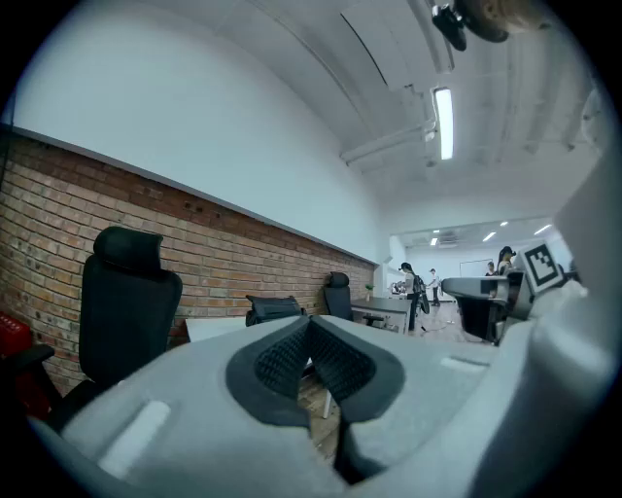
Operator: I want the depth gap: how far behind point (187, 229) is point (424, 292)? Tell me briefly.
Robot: by 6.3 ft
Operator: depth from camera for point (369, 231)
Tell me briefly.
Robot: I'd say 8.0 ft.
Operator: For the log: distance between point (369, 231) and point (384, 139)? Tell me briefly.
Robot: Roughly 4.8 ft in a straight line.
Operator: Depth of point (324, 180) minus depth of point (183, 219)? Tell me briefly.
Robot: Approximately 2.7 ft.
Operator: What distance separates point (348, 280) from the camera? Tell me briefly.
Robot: Looks like 5.6 ft.
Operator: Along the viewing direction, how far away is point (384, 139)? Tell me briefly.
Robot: Approximately 5.1 ft.
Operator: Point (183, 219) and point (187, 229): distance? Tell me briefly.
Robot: Estimated: 0.2 ft.
